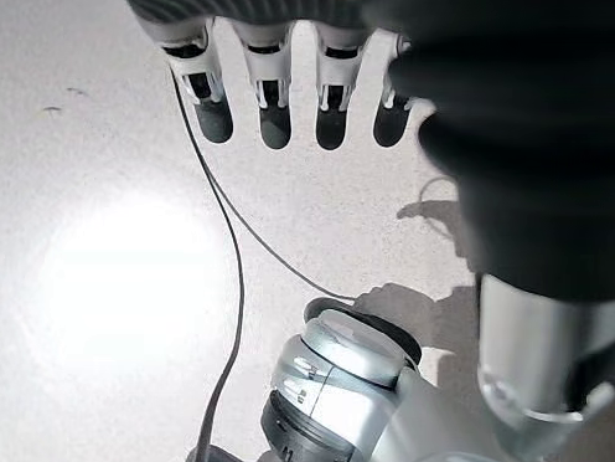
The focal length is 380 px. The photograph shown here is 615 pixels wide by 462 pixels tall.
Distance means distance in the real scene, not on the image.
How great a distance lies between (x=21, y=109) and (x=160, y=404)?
21.37 inches

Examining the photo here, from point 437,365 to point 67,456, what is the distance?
602mm

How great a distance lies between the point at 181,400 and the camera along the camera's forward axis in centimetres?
58.4

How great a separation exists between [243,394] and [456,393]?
349 mm

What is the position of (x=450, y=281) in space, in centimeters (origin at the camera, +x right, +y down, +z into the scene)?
(24.4, 8.6, 65.1)

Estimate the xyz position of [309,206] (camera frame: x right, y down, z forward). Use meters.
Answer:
(0.003, -0.042, 0.648)

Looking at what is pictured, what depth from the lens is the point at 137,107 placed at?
2.122ft

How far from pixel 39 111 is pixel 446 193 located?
71.1cm

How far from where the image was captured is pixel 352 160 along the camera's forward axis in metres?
0.667

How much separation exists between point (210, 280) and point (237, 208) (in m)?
0.128

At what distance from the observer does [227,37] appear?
68.1 centimetres

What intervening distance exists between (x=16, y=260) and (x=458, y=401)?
75.8cm

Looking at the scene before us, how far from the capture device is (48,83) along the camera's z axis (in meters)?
0.649

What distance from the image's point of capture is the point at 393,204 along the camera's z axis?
26.11 inches

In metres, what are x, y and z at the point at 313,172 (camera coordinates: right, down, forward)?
(0.009, -0.102, 0.658)

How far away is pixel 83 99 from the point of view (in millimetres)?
646

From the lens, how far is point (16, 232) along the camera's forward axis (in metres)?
0.616

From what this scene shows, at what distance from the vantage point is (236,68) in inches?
26.50
